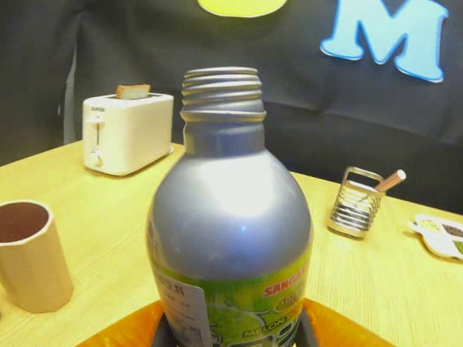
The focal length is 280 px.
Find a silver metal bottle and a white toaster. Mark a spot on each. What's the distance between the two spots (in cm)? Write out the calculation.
Silver metal bottle: at (231, 231), depth ≈ 7.9 cm
White toaster: at (127, 124), depth ≈ 51.1 cm
Gap across the image ≈ 26.3 cm
Depth gap = 51.1 - 7.9 = 43.2 cm
Total distance = sqrt(gap across the image^2 + depth gap^2) = sqrt(26.3^2 + 43.2^2) = 50.6 cm
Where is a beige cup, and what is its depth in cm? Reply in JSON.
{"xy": [15, 226], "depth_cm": 23.5}
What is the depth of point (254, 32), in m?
0.637
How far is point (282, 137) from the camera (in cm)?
70.9
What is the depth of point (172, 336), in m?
0.115
